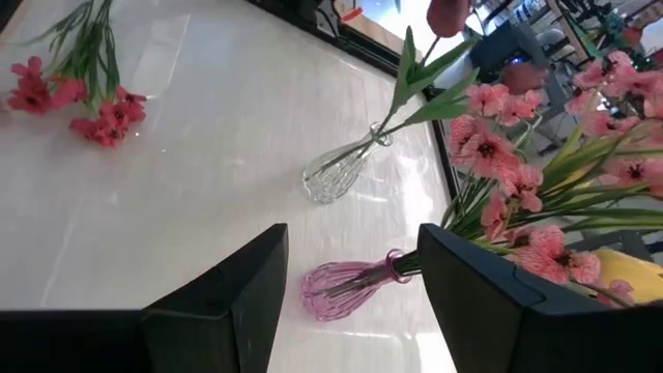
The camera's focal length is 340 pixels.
Prompt: What advance is still needed to bring the fingertips level with the blossom @ 487,94 in centimetres?
Response: 23.4 centimeters

Prompt: which direction should the robot hand go, and how much, to face the pink vase straight on
Report lengths in centimetres.
Response: 0.3 centimeters left, then 19.2 centimeters down

Prompt: gripper pushed 11 centimeters where it points... still short of the pink vase?
Response: Yes

Prompt: In the end effector frame, what up/down move lines me up with the blossom @ 487,94 in centimetres?
Response: 2.6 centimeters up

Prompt: How far should you strafe to line up with the blossom @ 487,94 in centimetres?
Response: 13.8 centimeters right

